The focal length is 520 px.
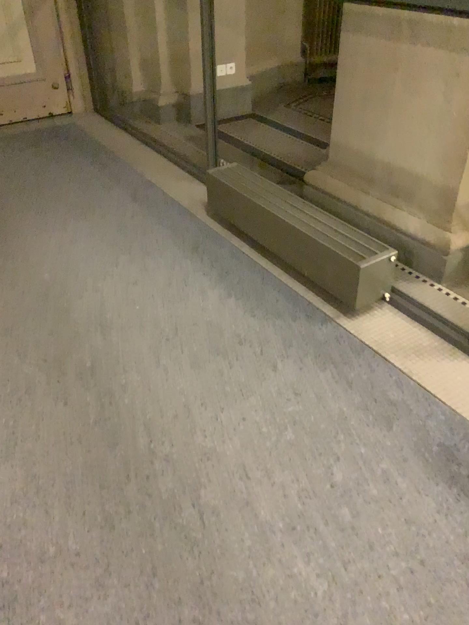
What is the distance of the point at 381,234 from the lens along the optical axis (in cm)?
258

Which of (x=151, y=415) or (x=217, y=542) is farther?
(x=151, y=415)

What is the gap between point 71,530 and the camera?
1.42 meters

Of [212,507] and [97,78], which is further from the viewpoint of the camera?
[97,78]

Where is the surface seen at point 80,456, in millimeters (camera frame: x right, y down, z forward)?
(-477, 471, 1616)

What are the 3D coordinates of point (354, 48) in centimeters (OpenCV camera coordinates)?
(59, -125, 251)

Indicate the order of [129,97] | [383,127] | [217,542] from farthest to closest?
1. [129,97]
2. [383,127]
3. [217,542]

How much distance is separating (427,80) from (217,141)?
1.98 m

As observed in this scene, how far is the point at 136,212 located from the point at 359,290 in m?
1.50

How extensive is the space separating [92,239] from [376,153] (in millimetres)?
1533

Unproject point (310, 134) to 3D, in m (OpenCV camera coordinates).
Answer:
(0.62, -1.38, 4.18)

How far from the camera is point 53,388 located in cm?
186

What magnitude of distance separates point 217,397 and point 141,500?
45 centimetres

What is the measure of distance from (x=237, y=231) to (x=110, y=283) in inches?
28.9

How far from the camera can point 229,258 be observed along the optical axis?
8.44 ft

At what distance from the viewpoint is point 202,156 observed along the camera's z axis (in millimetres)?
3189

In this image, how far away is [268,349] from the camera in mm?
2023

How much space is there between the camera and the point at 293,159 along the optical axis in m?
3.72

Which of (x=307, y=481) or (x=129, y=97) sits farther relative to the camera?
(x=129, y=97)

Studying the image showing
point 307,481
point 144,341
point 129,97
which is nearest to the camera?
point 307,481

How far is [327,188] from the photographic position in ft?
9.50

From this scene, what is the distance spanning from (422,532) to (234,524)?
20.0 inches

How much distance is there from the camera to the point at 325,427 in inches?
66.9
